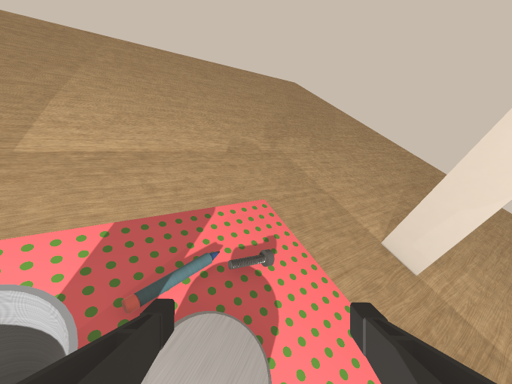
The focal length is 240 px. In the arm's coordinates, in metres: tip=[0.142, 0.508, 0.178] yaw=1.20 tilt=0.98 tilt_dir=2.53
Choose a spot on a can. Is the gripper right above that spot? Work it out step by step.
Can: pixel (209, 361)
Going straight down, the gripper lands at: (218, 375)
Gap right in the image ≈ -0.008 m
Gap up in the image ≈ 0.007 m
Image right, in the arm's axes = (cos(yaw), sin(yaw)) = (cos(1.20), sin(1.20)) = (0.362, 0.932)
Image up, in the arm's axes = (-sin(yaw), cos(yaw)) = (-0.932, 0.362)
Move = gap right * image right + gap up * image up = -0.008 * (0.362, 0.932) + 0.007 * (-0.932, 0.362) = (-0.009, -0.005) m
Goal = tip + move = (0.142, 0.508) + (-0.009, -0.005) = (0.133, 0.503) m
Distance to move = sqrt((-0.009)^2 + (-0.005)^2) = 0.010 m
Lined up (within 0.02 m)? 0.010 < 0.02, so yes
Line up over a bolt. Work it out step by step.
Bolt: pixel (261, 259)
Going straight down, the gripper lands at: (218, 375)
Gap right in the image ≈ 0.036 m
Gap up in the image ≈ 0.119 m
Image right, in the arm's axes = (cos(yaw), sin(yaw)) = (cos(1.20), sin(1.20)) = (0.362, 0.932)
Image up, in the arm's axes = (-sin(yaw), cos(yaw)) = (-0.932, 0.362)
Move = gap right * image right + gap up * image up = 0.036 * (0.362, 0.932) + 0.119 * (-0.932, 0.362) = (-0.098, 0.077) m
Goal = tip + move = (0.142, 0.508) + (-0.098, 0.077) = (0.044, 0.585) m
Distance to move = sqrt((-0.098)^2 + 0.077^2) = 0.125 m
Lined up before the move (within 0.02 m)? 0.125 >= 0.02, so no
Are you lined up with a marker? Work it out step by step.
Marker: pixel (166, 282)
Going straight down, the gripper lands at: (218, 375)
Gap right in the image ≈ -0.053 m
Gap up in the image ≈ 0.068 m
Image right, in the arm's axes = (cos(yaw), sin(yaw)) = (cos(1.20), sin(1.20)) = (0.362, 0.932)
Image up, in the arm's axes = (-sin(yaw), cos(yaw)) = (-0.932, 0.362)
Move = gap right * image right + gap up * image up = -0.053 * (0.362, 0.932) + 0.068 * (-0.932, 0.362) = (-0.083, -0.025) m
Goal = tip + move = (0.142, 0.508) + (-0.083, -0.025) = (0.059, 0.483) m
Distance to move = sqrt((-0.083)^2 + (-0.025)^2) = 0.087 m
Lined up (within 0.02 m)? 0.087 >= 0.02, so no
